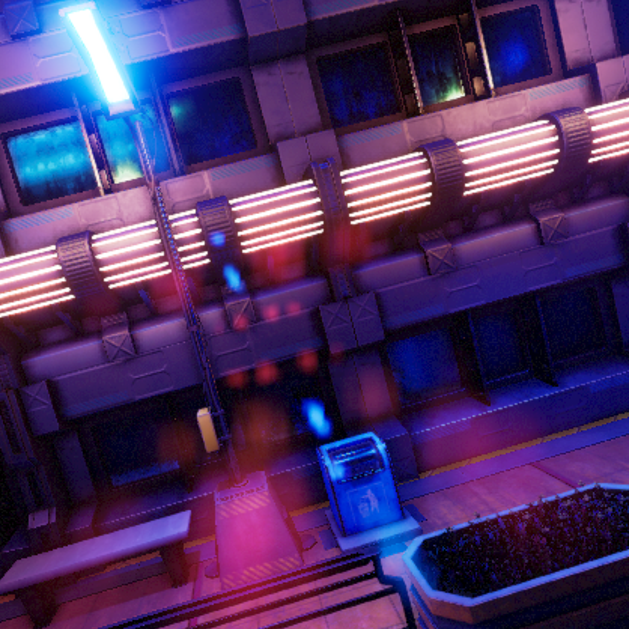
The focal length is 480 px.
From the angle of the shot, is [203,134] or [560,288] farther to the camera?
[560,288]

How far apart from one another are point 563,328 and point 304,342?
186 inches

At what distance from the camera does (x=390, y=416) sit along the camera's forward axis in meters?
8.07

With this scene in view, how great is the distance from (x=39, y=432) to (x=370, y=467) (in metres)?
4.73

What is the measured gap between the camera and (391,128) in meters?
7.53

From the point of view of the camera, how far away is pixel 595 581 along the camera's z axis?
3649 millimetres

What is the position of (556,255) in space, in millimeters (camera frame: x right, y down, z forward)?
(3741, -906, 8038)

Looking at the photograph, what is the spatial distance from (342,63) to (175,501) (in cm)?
745

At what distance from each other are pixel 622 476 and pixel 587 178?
433 centimetres

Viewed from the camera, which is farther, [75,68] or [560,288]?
[560,288]

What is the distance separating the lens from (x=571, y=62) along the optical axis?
8453 mm

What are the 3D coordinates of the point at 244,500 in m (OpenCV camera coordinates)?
(-0.90, 2.34, 5.87)

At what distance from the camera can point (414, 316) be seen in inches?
302

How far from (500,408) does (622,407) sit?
6.78ft

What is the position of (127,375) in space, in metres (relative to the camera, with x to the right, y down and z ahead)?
(-2.82, 0.92, 6.91)

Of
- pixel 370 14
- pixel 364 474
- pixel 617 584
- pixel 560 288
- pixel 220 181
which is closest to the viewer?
pixel 617 584

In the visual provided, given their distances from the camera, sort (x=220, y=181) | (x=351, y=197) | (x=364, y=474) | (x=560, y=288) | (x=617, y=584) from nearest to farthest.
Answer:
(x=617, y=584)
(x=364, y=474)
(x=351, y=197)
(x=220, y=181)
(x=560, y=288)

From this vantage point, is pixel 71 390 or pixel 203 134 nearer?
pixel 71 390

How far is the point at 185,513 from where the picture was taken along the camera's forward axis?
6387 millimetres

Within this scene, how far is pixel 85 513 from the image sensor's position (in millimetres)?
6989

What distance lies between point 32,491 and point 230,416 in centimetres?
315

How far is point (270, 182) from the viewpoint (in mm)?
7226

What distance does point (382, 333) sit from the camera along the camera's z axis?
293 inches
